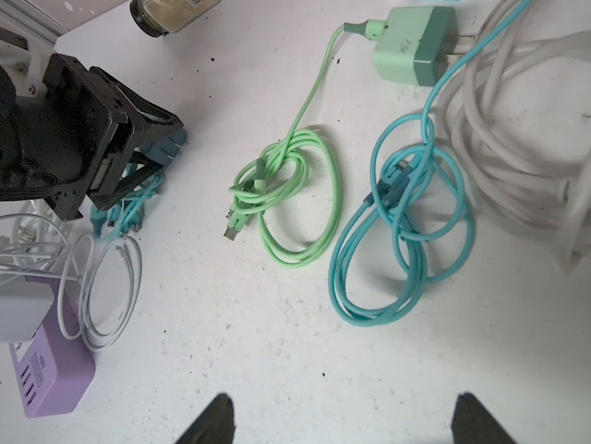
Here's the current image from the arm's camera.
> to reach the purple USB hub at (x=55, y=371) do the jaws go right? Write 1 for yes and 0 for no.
0
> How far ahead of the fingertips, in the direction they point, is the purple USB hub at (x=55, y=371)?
About 13.8 cm.
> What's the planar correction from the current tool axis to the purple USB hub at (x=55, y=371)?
Left 24.6 cm, then down 14.7 cm.
